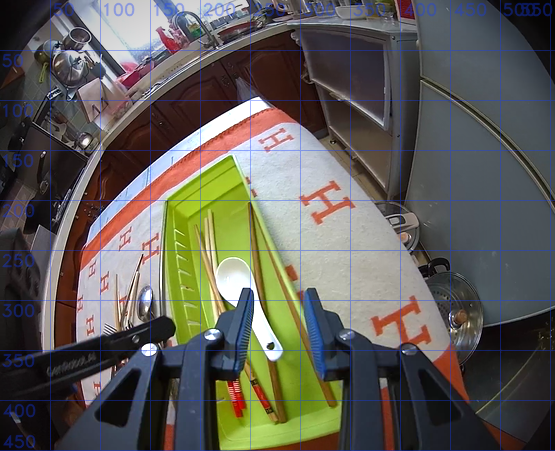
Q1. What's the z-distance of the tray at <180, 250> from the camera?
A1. About 24.0 cm

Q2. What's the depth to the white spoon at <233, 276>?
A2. About 21.3 cm

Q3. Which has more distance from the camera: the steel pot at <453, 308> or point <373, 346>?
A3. The steel pot at <453, 308>

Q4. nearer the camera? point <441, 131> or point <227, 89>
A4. Point <441, 131>

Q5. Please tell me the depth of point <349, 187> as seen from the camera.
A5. About 22.8 cm

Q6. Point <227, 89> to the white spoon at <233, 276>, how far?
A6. About 96.2 cm

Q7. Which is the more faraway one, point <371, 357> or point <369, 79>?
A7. Point <369, 79>

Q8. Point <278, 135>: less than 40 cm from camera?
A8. Yes

